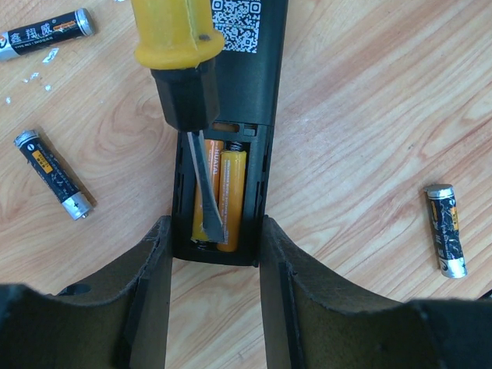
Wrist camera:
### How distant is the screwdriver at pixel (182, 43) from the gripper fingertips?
96 mm

